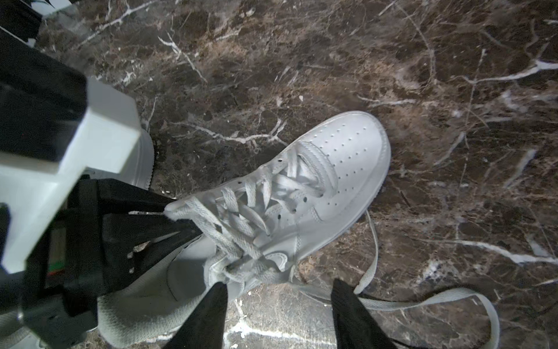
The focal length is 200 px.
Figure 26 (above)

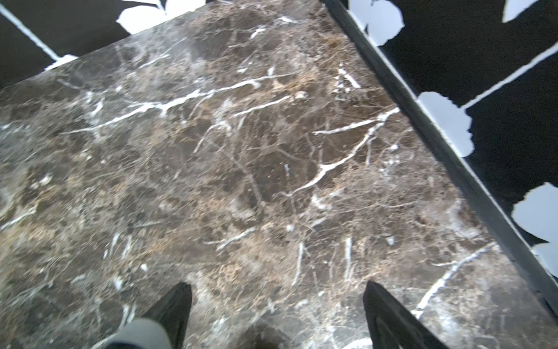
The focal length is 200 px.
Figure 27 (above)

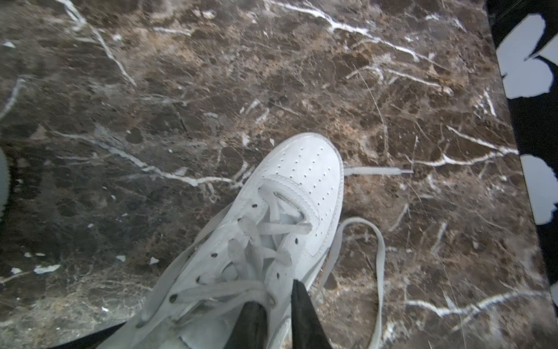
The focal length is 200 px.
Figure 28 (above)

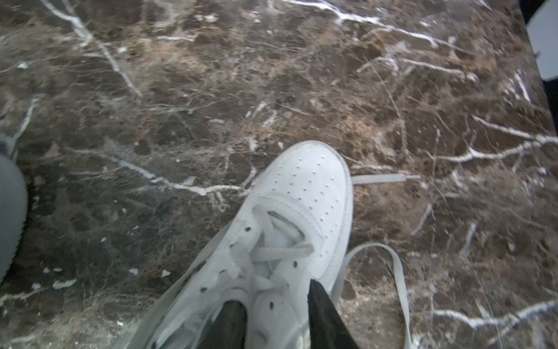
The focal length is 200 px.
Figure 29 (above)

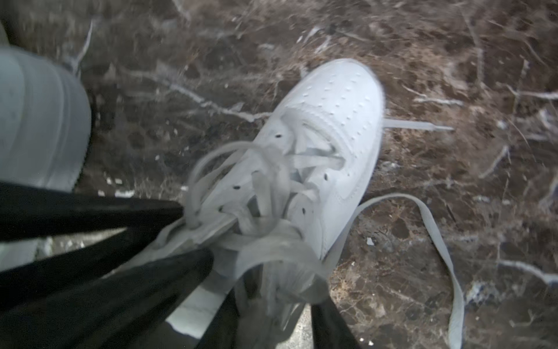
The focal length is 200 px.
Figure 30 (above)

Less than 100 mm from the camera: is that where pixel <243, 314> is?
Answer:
Yes
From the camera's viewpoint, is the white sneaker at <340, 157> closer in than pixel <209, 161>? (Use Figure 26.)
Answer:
Yes
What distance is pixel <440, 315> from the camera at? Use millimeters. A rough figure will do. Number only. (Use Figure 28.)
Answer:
216
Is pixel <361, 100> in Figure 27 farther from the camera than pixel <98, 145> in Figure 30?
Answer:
Yes
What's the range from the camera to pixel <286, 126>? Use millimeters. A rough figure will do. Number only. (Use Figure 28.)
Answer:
235
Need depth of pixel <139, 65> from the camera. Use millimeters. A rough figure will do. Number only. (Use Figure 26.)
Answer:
378
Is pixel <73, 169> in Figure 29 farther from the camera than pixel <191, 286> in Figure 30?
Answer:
Yes
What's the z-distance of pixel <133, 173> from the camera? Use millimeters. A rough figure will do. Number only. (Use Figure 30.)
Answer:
189
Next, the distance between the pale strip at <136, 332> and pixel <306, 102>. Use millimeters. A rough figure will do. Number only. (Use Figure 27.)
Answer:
264
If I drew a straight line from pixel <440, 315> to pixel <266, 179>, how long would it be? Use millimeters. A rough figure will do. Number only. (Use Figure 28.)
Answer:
245
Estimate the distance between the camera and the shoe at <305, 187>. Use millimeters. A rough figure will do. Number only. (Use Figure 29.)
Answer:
151
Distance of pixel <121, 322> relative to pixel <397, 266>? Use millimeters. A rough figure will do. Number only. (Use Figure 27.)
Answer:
299
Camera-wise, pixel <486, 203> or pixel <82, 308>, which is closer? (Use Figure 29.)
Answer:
pixel <82, 308>
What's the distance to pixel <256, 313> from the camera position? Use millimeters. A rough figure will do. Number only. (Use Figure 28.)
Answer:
72
